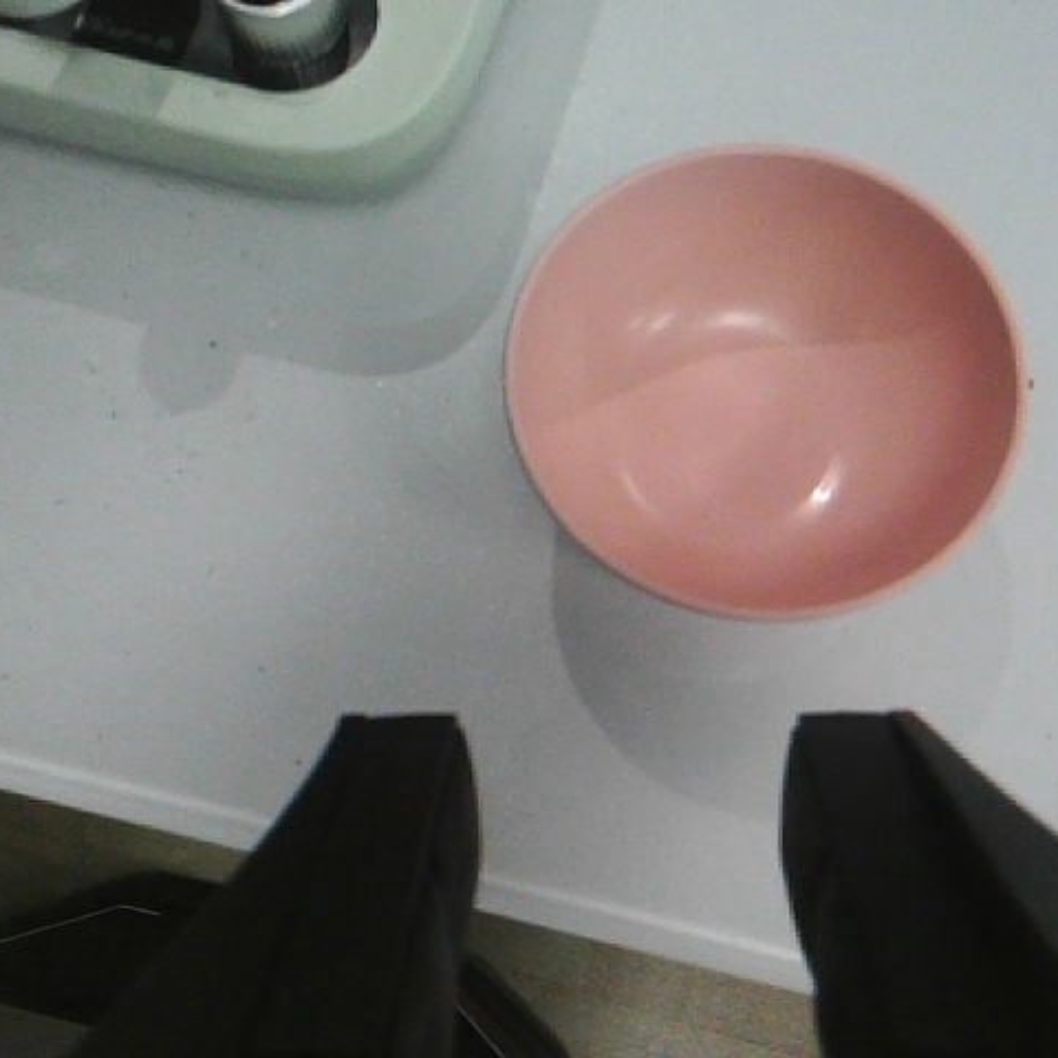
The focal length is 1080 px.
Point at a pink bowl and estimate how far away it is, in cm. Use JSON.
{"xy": [765, 364], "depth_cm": 33.7}
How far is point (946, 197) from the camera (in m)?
0.367
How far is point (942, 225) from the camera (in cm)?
30.4
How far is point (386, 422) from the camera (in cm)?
34.3
